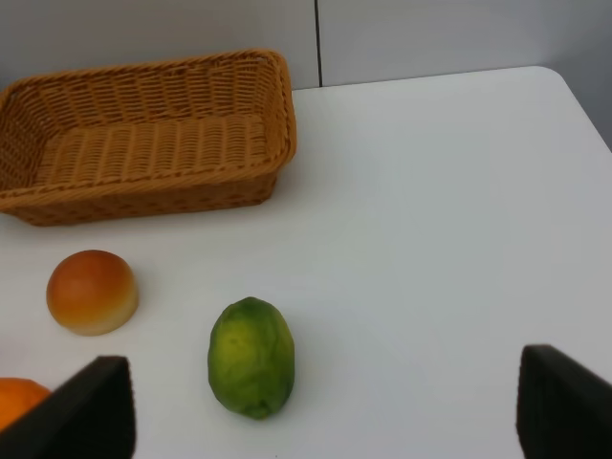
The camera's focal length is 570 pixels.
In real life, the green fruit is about 81 millimeters long.
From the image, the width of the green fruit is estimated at 57 millimeters.
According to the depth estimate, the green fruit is 369 millimeters from the camera.
